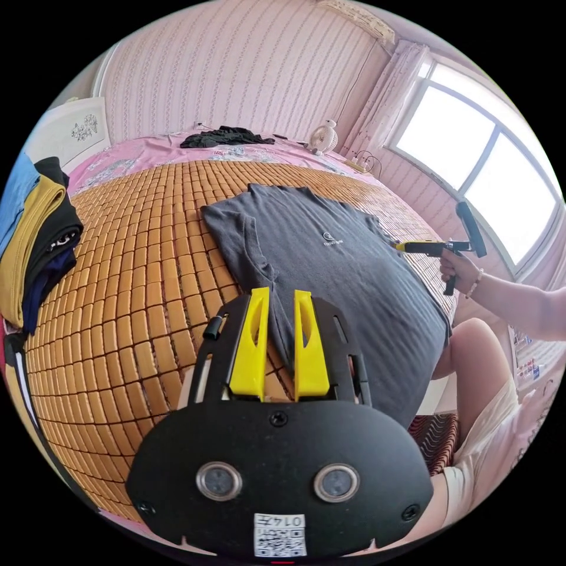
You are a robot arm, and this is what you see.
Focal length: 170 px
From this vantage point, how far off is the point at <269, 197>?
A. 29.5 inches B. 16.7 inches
B. 16.7 inches

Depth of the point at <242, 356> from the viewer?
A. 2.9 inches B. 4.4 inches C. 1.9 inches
A. 2.9 inches

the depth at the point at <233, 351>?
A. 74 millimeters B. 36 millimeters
A. 74 millimeters

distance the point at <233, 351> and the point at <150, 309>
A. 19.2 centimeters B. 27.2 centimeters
A. 19.2 centimeters

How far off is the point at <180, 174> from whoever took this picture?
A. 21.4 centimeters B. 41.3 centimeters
B. 41.3 centimeters

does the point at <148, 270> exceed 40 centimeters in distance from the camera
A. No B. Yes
A. No

